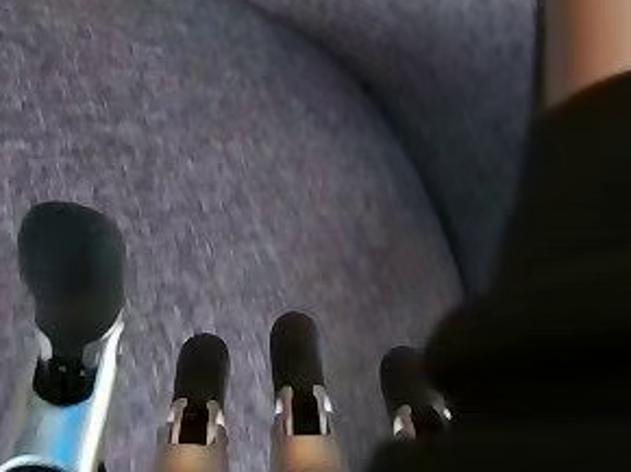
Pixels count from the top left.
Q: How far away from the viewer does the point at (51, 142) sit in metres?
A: 0.417
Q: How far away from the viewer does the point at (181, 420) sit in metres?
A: 0.133
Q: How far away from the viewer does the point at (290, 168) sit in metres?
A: 0.604
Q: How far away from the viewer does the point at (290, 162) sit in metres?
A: 0.610
